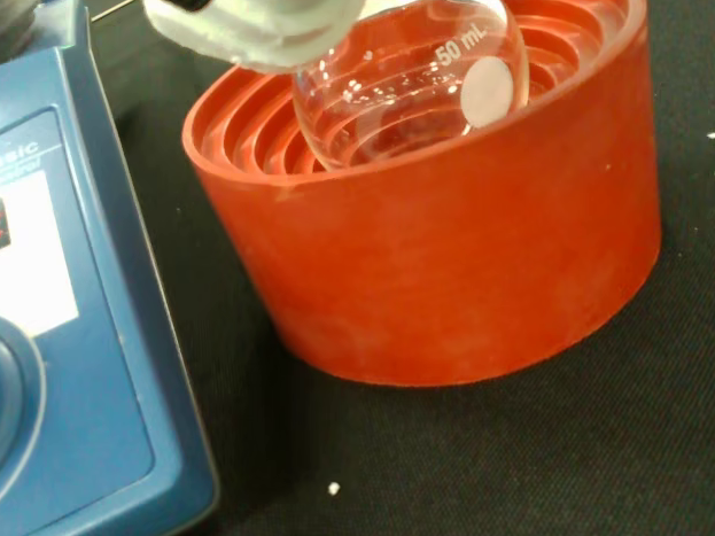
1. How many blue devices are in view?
There is one blue device.
2. Tell me whether the spot at pixel (420, 329) is closer to the camera than the spot at pixel (61, 80). Answer in JSON.
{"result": true}
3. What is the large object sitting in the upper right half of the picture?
A red-orange ringed flask stand
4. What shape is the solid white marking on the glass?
A rounded oval
5. Say whether the spot at pixel (157, 300) is located less than 20 cm from the camera that shot this. Answer in JSON.
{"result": true}
6. The round-bottom flask at (411, 83): more than 20 cm from the lens or not? Answer in JSON.
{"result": false}
